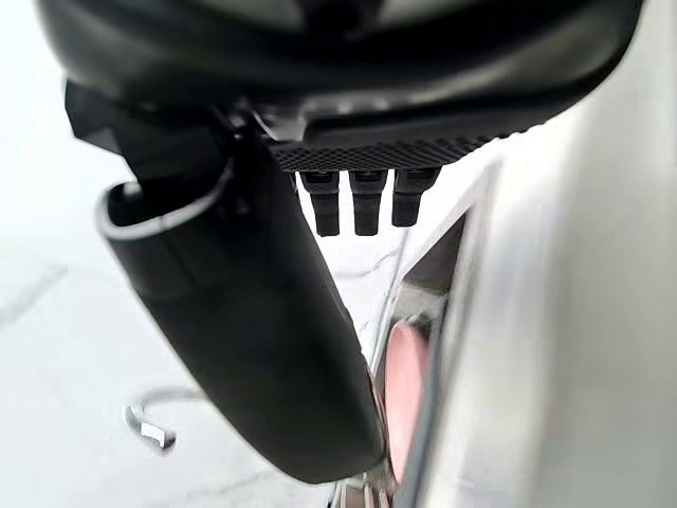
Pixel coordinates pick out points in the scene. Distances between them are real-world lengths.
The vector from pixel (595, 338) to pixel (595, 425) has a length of 22 millimetres.
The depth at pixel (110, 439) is 551 millimetres.
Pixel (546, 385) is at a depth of 97 millimetres.
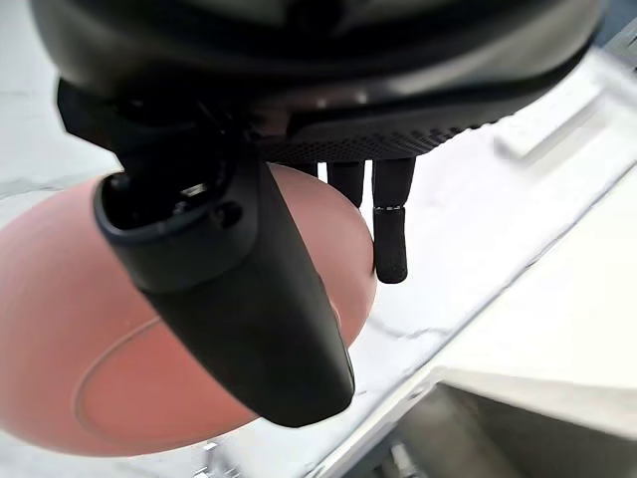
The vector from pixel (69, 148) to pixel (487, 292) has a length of 853 millimetres.
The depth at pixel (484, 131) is 581 millimetres.
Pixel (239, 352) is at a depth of 60 millimetres.
